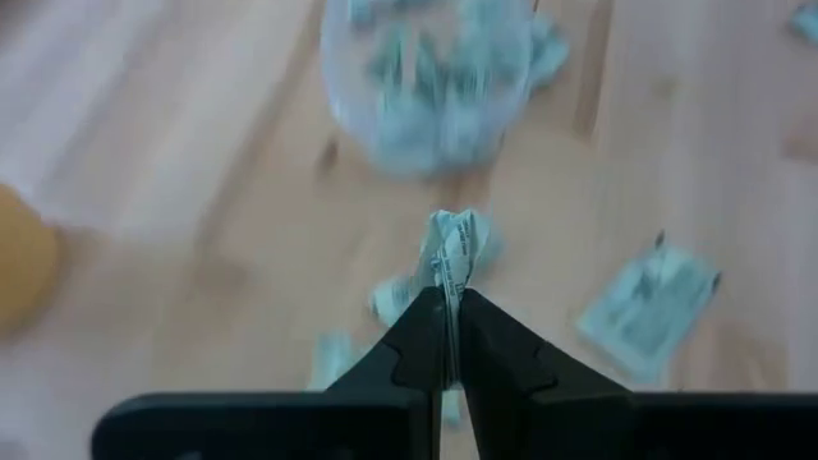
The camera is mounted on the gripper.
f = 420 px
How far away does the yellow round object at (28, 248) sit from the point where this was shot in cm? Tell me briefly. Estimated at 17.8 cm.
